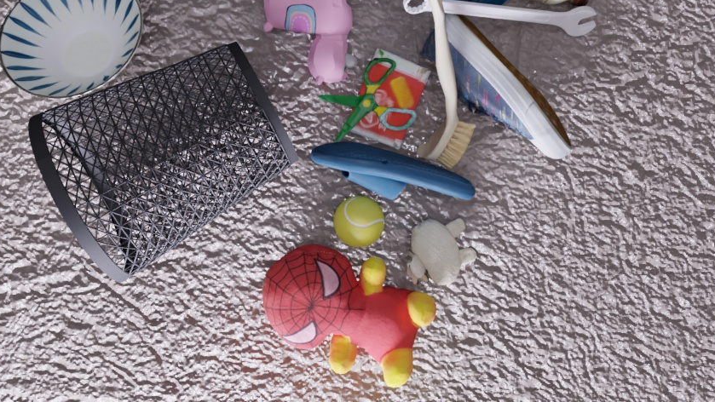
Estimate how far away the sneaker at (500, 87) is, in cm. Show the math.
Opposite edges: (445, 25), (570, 150)
True span parallel to the image plane ≈ 22.7 cm
Apparent span = sqrt((570 - 445)^2 + (150 - 25)^2) = 177 px
Focal length ≈ 780 px
Depth = focal length * true span / apparent span = 780 * 22.7 / 177 = 100.0 cm
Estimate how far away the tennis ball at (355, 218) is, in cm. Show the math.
Opposite edges: (358, 195), (358, 247)
True span parallel to the image plane ≈ 6.6 cm
Apparent span = 247 - 195 = 52 px
Depth = focal length * true span / apparent span = 780 * 6.6 / 52 = 99.0 cm
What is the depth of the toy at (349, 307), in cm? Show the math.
Opposite edges: (265, 276), (415, 340)
True span parallel to the image plane ≈ 20.4 cm
Apparent span = sqrt((415 - 265)^2 + (340 - 276)^2) = 163 px
Depth = focal length * true span / apparent span = 780 * 20.4 / 163 = 97.6 cm
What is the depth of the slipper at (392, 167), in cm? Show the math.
Opposite edges: (313, 149), (474, 187)
True span parallel to the image plane ≈ 20.8 cm
Apparent span = sqrt((474 - 313)^2 + (187 - 149)^2) = 165 px
Depth = focal length * true span / apparent span = 780 * 20.8 / 165 = 98.3 cm
